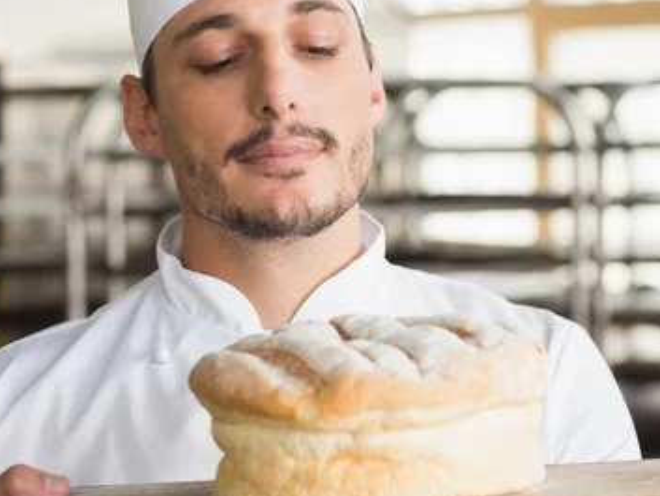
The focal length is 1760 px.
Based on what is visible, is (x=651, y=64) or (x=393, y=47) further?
(x=651, y=64)

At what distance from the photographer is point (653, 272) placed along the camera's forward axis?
27.3 ft

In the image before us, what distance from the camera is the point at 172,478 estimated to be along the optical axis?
1.71 m

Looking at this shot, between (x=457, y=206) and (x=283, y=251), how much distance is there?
302 cm

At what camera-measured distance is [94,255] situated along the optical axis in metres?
5.50

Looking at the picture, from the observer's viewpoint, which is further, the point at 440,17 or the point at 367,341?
the point at 440,17

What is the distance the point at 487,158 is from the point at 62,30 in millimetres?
3581

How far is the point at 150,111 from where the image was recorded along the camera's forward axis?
5.91ft

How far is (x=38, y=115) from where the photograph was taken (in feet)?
18.1

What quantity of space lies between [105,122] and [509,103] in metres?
3.32

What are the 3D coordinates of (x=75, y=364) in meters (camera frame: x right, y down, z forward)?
(-0.25, 0.12, 1.77)

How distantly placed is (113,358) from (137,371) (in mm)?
43

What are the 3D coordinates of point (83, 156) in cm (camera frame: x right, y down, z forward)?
(-70, -26, 503)

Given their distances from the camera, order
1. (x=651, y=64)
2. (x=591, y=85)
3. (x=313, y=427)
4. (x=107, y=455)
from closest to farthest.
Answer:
(x=313, y=427)
(x=107, y=455)
(x=591, y=85)
(x=651, y=64)

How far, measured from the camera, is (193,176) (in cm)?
167

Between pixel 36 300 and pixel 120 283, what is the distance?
0.47 meters

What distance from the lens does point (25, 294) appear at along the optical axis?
5.60 m

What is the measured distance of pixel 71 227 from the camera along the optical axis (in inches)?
200

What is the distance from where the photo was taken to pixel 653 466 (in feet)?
4.22

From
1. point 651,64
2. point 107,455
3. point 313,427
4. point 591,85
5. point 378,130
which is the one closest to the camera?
point 313,427

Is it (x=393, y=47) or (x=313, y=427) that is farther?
(x=393, y=47)

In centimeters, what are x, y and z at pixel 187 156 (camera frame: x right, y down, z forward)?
(-13, -9, 166)

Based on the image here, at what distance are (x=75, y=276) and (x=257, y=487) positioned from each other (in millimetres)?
3918
